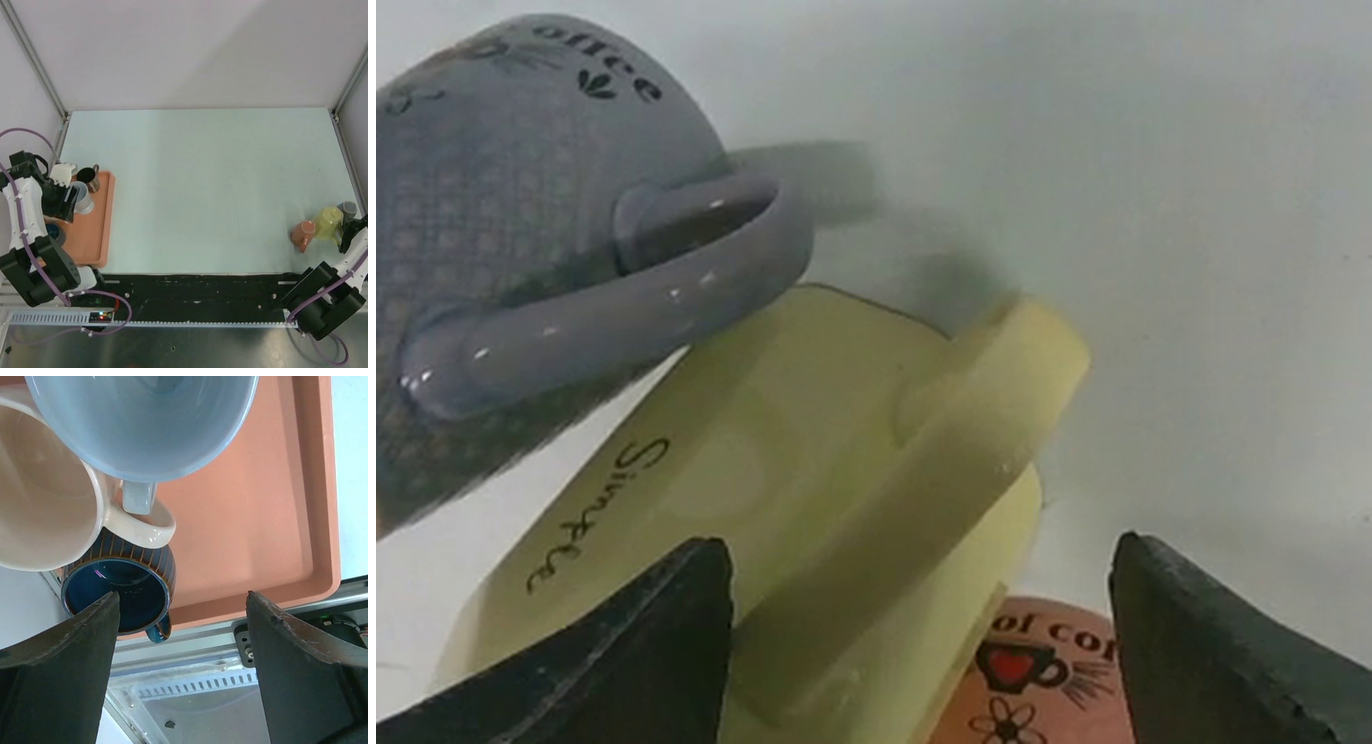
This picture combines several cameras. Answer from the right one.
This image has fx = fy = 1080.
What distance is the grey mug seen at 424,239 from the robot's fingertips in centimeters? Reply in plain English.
About 8 cm from the grey mug seen at 424,239.
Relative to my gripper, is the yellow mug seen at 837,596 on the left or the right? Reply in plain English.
For the yellow mug seen at 837,596, it's left.
